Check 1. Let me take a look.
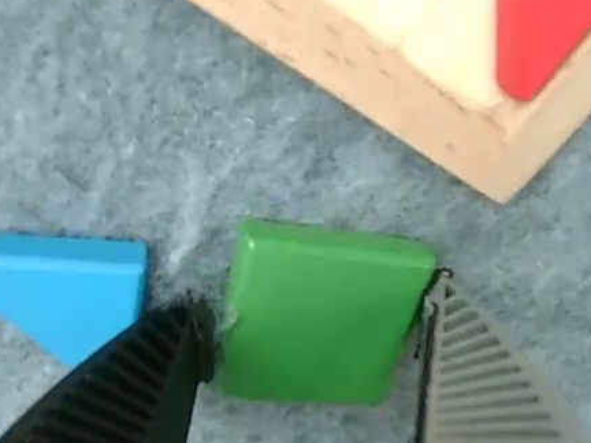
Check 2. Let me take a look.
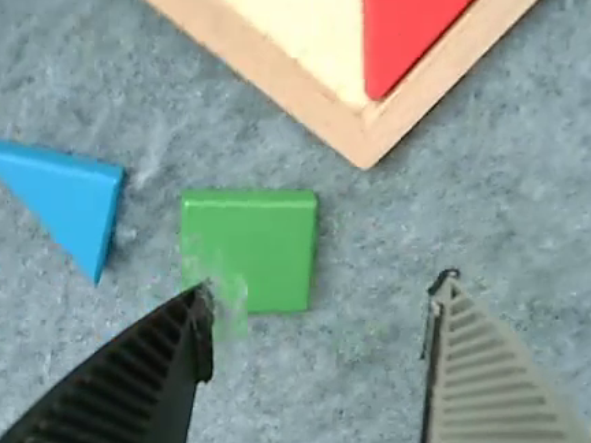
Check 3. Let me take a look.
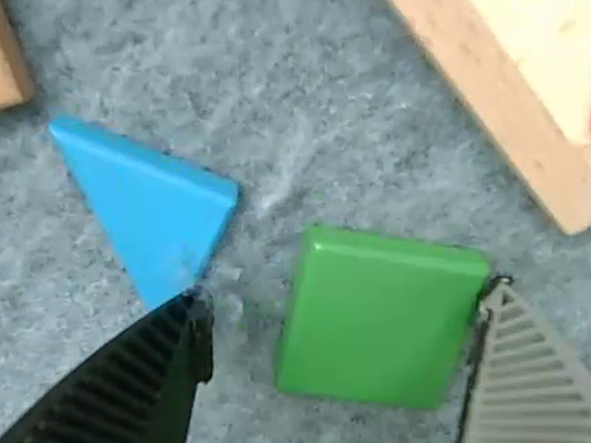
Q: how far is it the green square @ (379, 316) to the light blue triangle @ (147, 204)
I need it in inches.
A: Around 2.0 inches, point to point.
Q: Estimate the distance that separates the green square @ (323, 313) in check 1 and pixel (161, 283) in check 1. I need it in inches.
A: Close to 1.2 inches.
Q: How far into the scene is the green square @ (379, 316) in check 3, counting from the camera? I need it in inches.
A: About 4.8 inches.
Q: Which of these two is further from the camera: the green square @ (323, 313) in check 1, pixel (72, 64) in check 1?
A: The green square @ (323, 313) in check 1, I'd say.
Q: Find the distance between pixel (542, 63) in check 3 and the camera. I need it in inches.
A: Maybe 4.3 inches.
